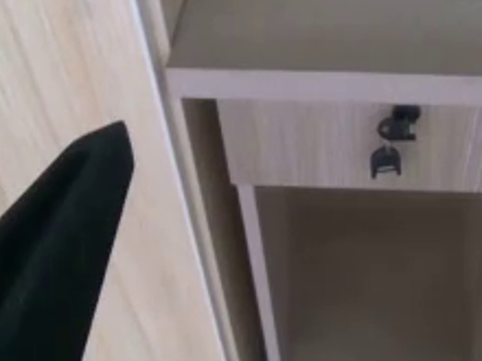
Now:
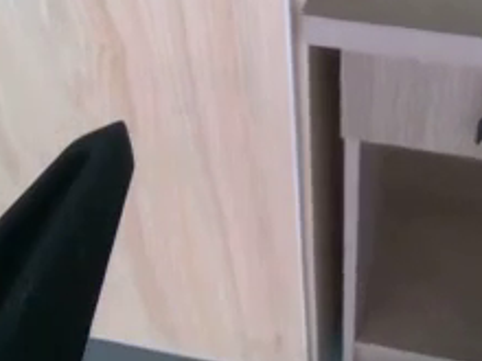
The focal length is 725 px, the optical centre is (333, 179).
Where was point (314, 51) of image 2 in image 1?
[187, 104]
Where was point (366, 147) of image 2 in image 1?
[261, 190]
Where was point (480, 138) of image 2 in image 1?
[376, 171]
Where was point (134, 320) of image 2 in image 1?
out of view
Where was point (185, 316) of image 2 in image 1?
out of view
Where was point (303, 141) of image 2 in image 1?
[192, 193]
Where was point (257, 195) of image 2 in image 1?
[153, 253]
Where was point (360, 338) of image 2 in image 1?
out of view
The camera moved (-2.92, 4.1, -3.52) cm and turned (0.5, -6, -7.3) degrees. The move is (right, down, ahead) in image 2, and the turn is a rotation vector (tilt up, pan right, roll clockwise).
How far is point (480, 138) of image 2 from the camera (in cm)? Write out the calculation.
In image 1: (376, 171)
Lens distortion: small
Corrected for the turn = (376, 171) rotated by (-0.5, 6, 7.3) degrees = (453, 188)
Shift in y = 188 − 138 = 50 px
Pixels from centre = 188 − 179 = 9 px
Depth = (focal length × move down − pixels from centre × move ahead) / shift = (725 × 4.1 − 9 × (-3.52)) / 50 = (2972.5 − (-31.68)) / 50 = 3004.18 / 50 = 60.1 cm
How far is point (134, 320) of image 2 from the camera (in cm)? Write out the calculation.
In image 1: out of view, so can't triangulate
Depth ≈ 97.1 cm
